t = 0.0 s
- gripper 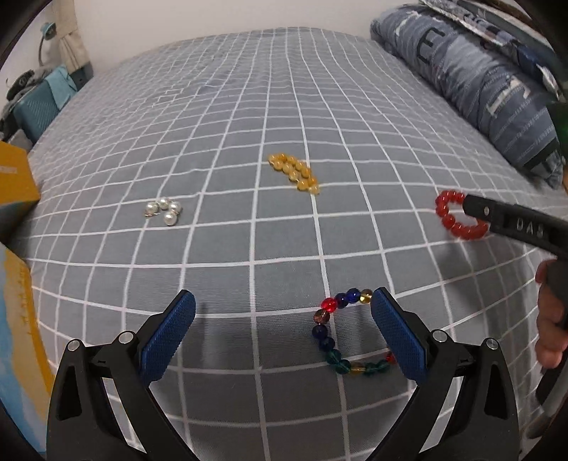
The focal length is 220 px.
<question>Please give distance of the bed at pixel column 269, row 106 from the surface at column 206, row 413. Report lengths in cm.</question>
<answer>Estimated: 37.3 cm.</answer>
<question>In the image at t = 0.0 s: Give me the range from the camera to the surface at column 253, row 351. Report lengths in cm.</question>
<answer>The depth is 11.8 cm.</answer>
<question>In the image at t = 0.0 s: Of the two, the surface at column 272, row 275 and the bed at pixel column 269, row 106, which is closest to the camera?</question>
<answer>Looks like the surface at column 272, row 275.</answer>
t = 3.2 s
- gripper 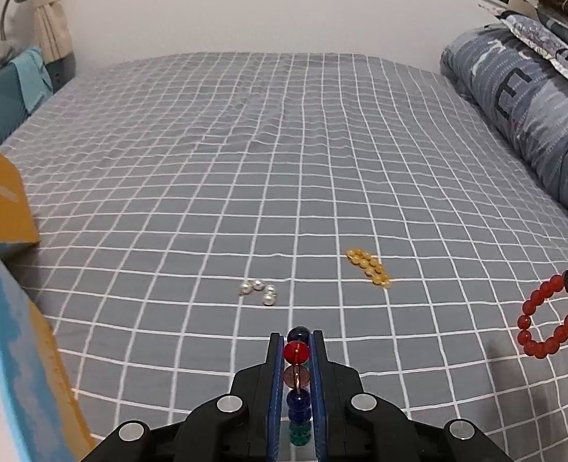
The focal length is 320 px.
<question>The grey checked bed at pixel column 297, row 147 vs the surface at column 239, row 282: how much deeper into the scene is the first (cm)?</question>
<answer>Looks like 25.2 cm.</answer>
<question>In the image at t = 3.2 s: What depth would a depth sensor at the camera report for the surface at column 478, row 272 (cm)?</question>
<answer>34.3 cm.</answer>
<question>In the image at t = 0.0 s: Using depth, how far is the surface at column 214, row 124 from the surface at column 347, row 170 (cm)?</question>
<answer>Looks like 19.2 cm.</answer>
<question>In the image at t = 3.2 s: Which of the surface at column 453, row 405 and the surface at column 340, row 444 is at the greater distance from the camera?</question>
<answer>The surface at column 453, row 405 is deeper.</answer>
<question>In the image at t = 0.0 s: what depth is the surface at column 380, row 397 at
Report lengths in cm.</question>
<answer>10.0 cm from the camera.</answer>
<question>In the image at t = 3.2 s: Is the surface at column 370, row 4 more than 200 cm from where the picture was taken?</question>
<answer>No</answer>
